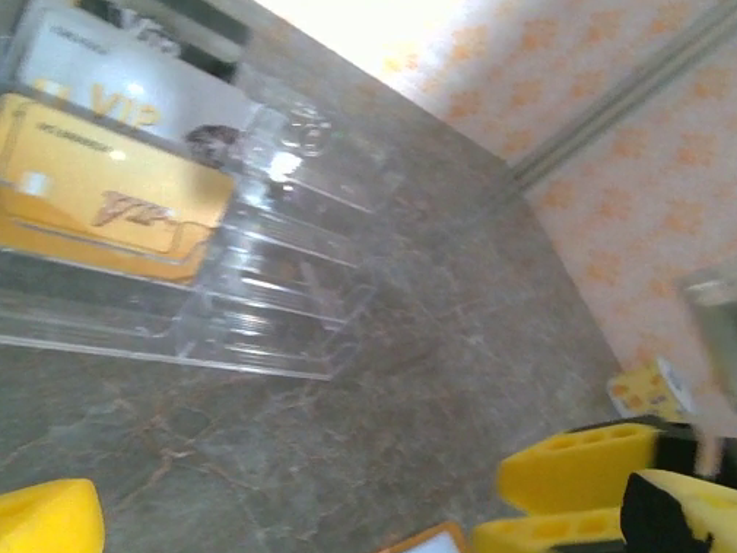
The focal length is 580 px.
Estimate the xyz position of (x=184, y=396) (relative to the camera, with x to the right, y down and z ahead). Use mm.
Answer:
(-84, 54, 258)

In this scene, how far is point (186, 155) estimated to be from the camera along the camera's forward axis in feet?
0.794

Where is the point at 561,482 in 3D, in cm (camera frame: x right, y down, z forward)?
(7.6, 8.1, 22.5)

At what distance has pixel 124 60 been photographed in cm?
21.1

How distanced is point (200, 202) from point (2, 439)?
0.382 feet

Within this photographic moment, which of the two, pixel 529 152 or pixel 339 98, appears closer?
pixel 339 98

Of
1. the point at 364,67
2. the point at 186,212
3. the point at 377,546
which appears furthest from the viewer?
the point at 364,67

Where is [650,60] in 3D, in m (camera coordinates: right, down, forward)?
(0.401, -0.307, 0.826)

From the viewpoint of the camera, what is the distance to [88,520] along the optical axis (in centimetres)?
8.6

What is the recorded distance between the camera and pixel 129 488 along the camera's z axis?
217mm

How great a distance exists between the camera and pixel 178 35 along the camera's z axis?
0.773 ft

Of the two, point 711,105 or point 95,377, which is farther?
point 711,105

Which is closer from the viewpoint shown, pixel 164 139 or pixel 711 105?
pixel 164 139

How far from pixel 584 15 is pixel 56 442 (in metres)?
0.759

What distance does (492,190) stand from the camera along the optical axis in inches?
30.77

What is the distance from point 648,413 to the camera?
0.630m

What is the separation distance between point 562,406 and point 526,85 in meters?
0.466

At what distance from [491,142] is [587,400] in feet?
1.442

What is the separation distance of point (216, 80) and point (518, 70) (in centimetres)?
63.1

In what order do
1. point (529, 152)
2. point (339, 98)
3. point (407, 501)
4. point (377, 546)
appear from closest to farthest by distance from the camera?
1. point (377, 546)
2. point (407, 501)
3. point (339, 98)
4. point (529, 152)

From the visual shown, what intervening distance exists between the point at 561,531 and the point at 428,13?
62.0 centimetres

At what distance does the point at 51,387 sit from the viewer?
0.217 m

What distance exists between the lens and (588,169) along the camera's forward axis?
89.0cm
